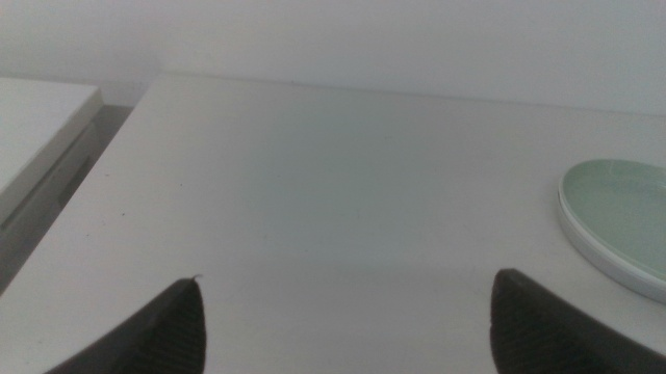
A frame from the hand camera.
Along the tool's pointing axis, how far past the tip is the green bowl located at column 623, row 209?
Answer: 31.6 cm
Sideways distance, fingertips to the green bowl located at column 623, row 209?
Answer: right: 27.6 cm
